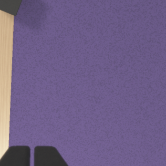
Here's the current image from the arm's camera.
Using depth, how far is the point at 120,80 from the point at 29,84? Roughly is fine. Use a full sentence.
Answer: A straight line from the point at 120,80 to the point at 29,84 would be 11 cm long.
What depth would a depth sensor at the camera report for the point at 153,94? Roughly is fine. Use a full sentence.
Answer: The point at 153,94 is at a depth of 42 cm.
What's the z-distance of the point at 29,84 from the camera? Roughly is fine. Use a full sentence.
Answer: Relative to the camera, the point at 29,84 sits at a depth of 40 cm.
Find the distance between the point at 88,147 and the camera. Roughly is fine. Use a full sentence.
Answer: The estimated depth of the point at 88,147 from the camera is 44 cm.
